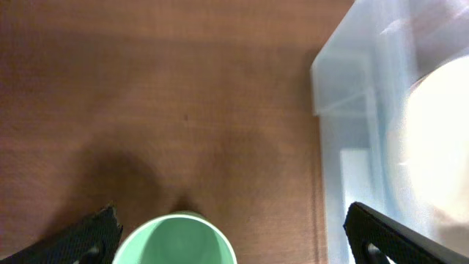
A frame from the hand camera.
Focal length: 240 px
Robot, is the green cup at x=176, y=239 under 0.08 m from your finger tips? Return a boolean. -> False
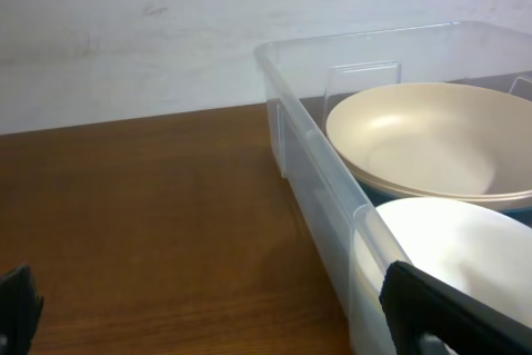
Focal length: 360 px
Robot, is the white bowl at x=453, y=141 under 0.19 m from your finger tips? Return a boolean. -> False
